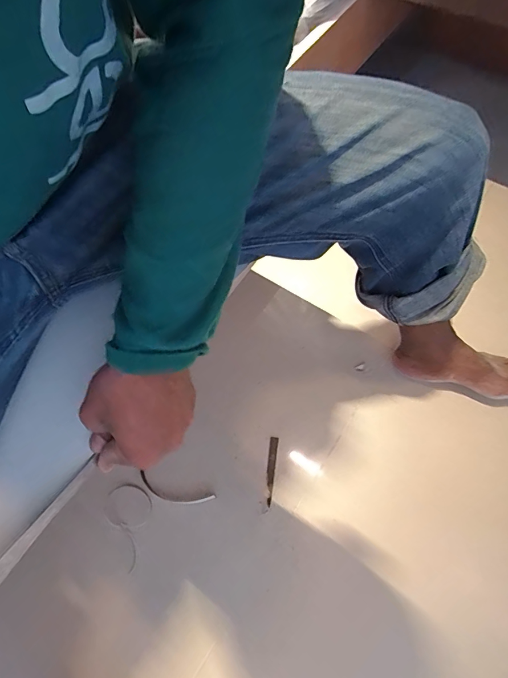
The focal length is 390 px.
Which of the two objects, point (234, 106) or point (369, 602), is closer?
point (234, 106)

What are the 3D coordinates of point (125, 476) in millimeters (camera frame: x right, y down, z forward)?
(-221, 236, 683)

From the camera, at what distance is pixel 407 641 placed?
0.552m

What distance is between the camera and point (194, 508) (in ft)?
2.172

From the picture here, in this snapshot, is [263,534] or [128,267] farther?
[263,534]

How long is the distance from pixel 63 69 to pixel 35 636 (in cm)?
75.0

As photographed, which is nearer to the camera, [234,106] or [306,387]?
[234,106]

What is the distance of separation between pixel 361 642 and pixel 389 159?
2.068 ft

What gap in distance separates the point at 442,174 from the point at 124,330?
0.281 meters

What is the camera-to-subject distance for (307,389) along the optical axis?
72.7 cm

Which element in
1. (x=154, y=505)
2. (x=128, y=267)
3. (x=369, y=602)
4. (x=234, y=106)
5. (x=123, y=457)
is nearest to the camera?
(x=234, y=106)

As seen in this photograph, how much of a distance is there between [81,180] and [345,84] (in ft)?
0.720

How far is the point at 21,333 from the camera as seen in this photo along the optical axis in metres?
0.326

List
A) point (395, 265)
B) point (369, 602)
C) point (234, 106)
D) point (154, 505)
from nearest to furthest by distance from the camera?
point (234, 106) < point (395, 265) < point (369, 602) < point (154, 505)

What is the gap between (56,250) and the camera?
302mm

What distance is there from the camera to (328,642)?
22.48 inches

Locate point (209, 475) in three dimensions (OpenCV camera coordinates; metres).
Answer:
(-0.076, 0.235, 0.684)

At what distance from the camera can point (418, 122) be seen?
1.010 ft

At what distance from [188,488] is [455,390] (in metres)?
0.494

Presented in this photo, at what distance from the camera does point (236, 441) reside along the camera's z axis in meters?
0.704

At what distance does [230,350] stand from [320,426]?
0.220 meters

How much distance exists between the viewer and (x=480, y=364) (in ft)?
2.108

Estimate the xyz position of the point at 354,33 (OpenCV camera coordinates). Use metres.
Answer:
(0.203, -0.614, 0.768)
